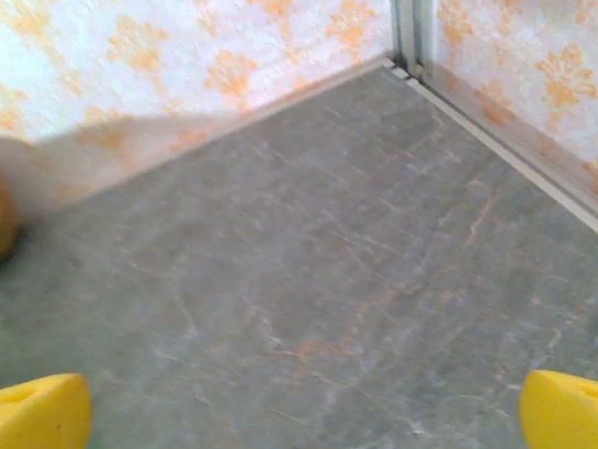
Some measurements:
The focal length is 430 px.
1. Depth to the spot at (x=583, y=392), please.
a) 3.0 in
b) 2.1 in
a) 3.0 in
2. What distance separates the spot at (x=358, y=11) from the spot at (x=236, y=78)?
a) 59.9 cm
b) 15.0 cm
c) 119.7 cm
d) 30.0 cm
b) 15.0 cm
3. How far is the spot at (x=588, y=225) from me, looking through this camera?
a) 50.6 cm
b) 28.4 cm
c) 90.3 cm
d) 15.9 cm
b) 28.4 cm
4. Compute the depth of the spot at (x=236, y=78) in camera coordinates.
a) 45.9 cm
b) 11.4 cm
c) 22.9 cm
a) 45.9 cm
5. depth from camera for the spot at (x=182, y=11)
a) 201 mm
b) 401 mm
b) 401 mm
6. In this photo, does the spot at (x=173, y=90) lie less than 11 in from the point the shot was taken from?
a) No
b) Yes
a) No
